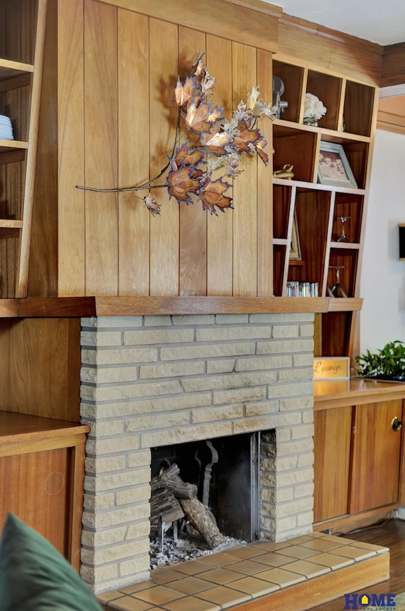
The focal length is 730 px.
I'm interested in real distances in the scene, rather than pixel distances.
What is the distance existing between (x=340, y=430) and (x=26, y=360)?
1744 mm

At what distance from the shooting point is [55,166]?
107 inches

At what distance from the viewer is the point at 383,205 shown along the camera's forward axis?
16.4 feet

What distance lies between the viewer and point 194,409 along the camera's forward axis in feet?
9.72

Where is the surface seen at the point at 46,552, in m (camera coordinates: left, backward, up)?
(0.07, -0.35, -0.12)

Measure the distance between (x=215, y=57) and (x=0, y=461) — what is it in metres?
1.95

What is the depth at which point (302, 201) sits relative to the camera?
4316mm

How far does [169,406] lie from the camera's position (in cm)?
287

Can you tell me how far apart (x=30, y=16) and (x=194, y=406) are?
1.64 meters

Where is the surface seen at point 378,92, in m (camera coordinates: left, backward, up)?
(-1.04, -4.34, 1.26)

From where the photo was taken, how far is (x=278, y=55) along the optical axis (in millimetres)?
3775

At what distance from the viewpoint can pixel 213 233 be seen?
10.6 ft

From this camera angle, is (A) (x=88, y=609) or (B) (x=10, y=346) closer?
(A) (x=88, y=609)

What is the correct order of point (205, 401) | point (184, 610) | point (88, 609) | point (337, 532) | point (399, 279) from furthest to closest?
point (399, 279) > point (337, 532) > point (205, 401) > point (184, 610) > point (88, 609)

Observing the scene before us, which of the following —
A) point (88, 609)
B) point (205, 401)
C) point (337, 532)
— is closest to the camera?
point (88, 609)

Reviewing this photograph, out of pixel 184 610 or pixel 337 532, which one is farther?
pixel 337 532

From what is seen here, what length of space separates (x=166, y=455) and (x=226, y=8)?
2.04 meters

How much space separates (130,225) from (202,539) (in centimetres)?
141

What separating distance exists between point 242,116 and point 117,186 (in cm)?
73

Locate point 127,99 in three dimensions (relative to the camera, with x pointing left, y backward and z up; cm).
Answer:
(30, -293, 82)

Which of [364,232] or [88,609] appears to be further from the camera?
[364,232]

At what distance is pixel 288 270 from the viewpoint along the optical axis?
13.7ft

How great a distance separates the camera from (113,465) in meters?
2.68
